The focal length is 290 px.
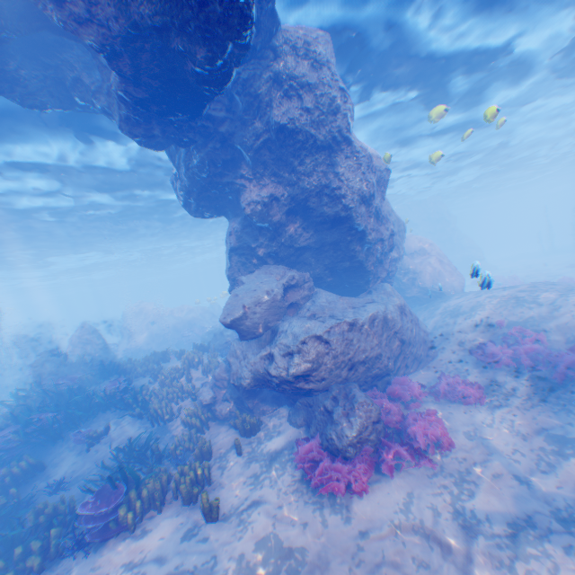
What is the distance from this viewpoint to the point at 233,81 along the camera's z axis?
857cm

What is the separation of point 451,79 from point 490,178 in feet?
112

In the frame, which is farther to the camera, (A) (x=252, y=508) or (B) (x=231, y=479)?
(B) (x=231, y=479)

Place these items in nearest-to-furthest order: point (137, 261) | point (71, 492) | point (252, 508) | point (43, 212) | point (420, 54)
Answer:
point (252, 508), point (71, 492), point (420, 54), point (43, 212), point (137, 261)

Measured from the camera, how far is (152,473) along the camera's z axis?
778 cm

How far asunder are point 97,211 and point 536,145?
41.0 m

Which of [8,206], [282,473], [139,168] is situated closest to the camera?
[282,473]

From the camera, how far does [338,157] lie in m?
9.89

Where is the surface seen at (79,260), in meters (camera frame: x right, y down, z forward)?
(-27.56, -3.63, 38.09)

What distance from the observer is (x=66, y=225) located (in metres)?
23.4

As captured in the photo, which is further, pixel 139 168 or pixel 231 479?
pixel 139 168

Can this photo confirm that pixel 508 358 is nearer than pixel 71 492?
No

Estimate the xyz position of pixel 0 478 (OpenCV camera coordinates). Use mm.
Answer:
(-8986, 5977, 9000)

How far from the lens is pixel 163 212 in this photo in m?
25.4

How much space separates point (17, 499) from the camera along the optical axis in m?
8.08

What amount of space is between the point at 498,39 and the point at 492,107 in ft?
22.9

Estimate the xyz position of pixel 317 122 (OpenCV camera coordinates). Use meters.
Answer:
(0.96, -5.23, 9.12)

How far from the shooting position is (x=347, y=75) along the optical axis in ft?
39.9

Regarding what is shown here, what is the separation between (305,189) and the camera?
10172 millimetres

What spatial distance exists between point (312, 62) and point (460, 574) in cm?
1253

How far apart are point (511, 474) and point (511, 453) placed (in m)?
0.78

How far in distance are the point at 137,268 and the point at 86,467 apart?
178ft

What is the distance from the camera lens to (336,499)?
650 centimetres
